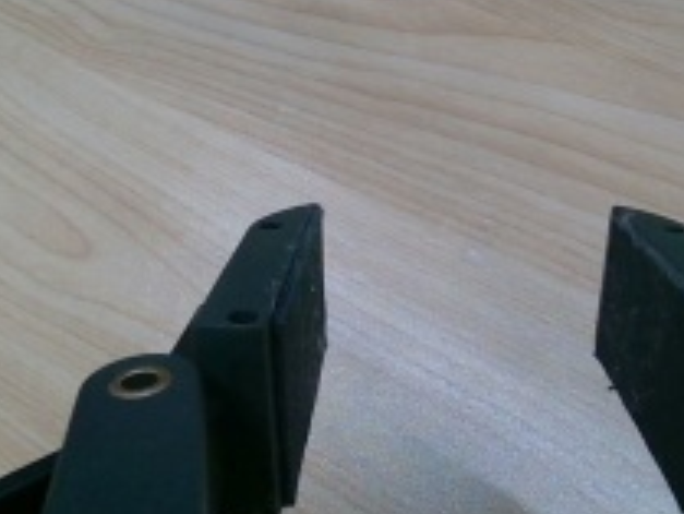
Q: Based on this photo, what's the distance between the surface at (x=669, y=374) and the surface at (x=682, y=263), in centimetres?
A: It's about 1.4 centimetres.
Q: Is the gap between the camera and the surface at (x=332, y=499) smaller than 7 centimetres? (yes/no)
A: No
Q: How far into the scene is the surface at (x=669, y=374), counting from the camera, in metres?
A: It's roughly 0.083 metres from the lens.
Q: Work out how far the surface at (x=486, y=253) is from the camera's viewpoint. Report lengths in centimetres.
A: The surface at (x=486, y=253) sits about 15.8 centimetres away.
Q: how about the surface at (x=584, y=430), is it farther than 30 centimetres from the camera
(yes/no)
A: No
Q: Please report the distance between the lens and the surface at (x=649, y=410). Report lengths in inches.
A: The surface at (x=649, y=410) sits about 3.5 inches away.
